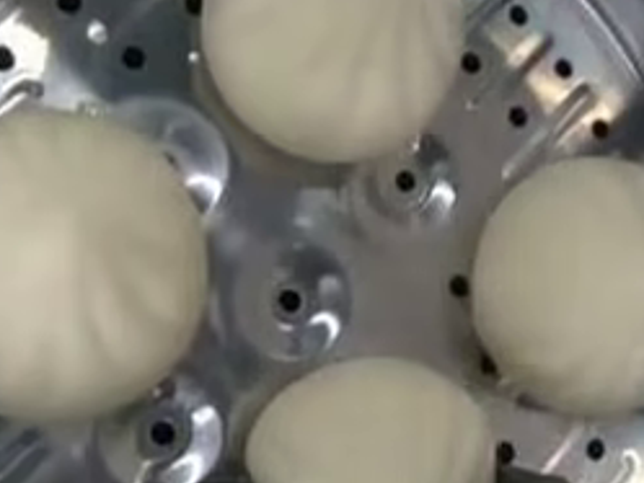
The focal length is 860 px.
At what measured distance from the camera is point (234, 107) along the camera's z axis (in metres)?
0.235

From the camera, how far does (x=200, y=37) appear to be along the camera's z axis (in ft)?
0.826

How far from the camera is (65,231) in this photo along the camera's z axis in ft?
0.623

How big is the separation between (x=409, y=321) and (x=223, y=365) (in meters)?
0.057

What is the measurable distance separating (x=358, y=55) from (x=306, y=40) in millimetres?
13

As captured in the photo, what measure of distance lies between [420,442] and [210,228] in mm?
84

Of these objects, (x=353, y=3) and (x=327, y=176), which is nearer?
(x=353, y=3)

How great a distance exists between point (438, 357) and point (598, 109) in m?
0.099

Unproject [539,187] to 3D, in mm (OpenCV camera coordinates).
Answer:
(61, -15, 239)

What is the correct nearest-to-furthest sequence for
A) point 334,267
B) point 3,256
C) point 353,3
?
point 3,256 < point 353,3 < point 334,267

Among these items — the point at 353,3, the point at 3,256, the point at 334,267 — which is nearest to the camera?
the point at 3,256

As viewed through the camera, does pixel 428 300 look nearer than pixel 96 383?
No

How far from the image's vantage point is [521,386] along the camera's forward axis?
24.1cm

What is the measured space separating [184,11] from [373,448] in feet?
0.445

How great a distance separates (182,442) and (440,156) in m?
0.115

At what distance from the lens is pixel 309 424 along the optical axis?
23.0 centimetres

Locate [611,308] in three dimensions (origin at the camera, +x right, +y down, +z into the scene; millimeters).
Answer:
(76, 18, 221)

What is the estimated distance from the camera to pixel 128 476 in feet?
0.748

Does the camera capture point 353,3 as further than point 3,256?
Yes

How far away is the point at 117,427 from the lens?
229 millimetres

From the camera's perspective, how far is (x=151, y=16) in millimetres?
249

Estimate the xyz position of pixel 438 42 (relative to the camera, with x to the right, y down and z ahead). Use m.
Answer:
(0.030, -0.051, 0.223)

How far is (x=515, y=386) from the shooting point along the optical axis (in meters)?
0.245
